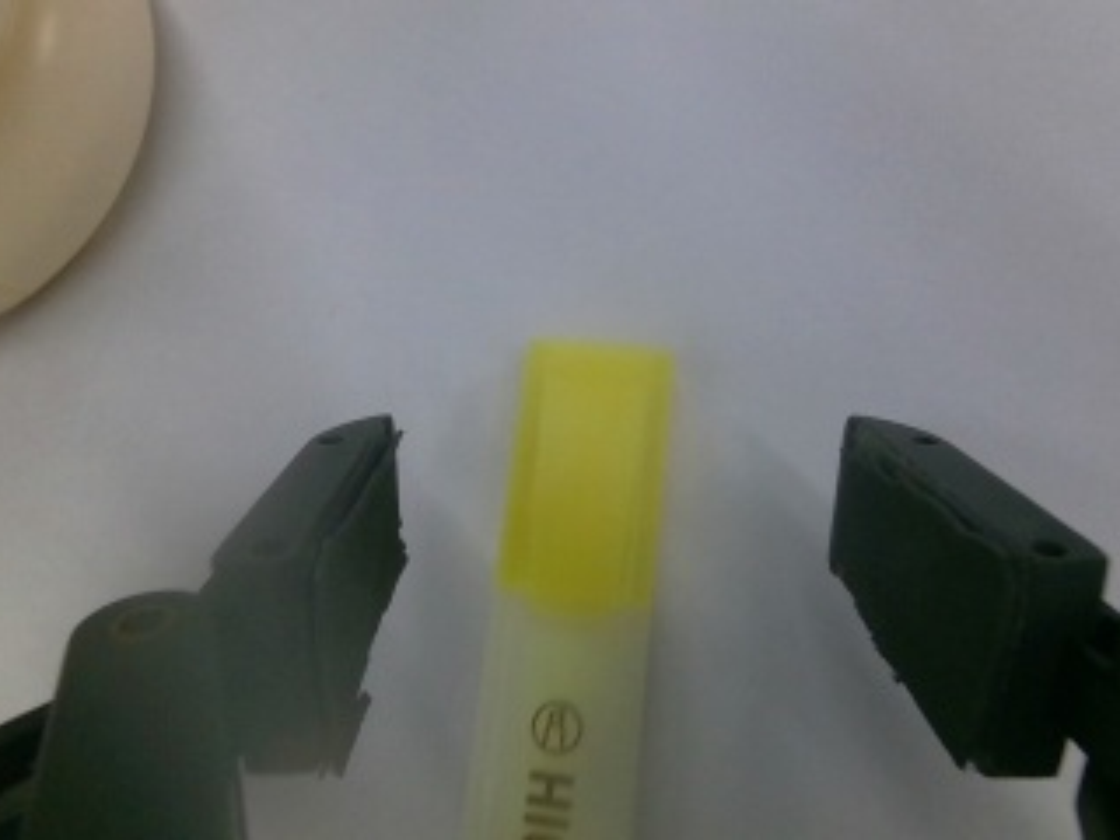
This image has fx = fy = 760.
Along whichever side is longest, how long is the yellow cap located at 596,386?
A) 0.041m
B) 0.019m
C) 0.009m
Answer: A
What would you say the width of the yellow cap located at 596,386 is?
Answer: 0.023m
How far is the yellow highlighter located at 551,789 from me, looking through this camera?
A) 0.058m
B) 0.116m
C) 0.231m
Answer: B
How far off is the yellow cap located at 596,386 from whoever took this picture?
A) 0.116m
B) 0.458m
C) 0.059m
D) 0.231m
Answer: A
